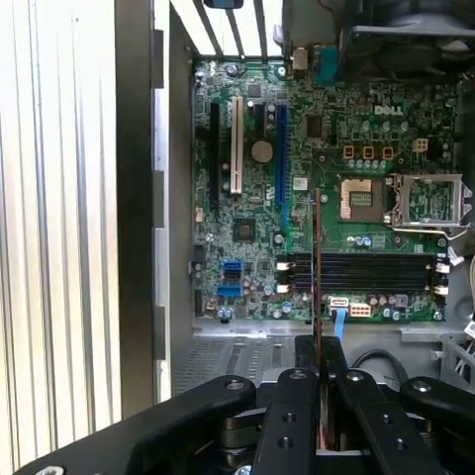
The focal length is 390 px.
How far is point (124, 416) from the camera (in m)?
0.226
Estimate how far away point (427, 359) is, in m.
0.400
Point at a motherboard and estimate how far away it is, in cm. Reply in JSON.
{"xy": [281, 134], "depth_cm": 36.0}
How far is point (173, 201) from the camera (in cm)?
31.7
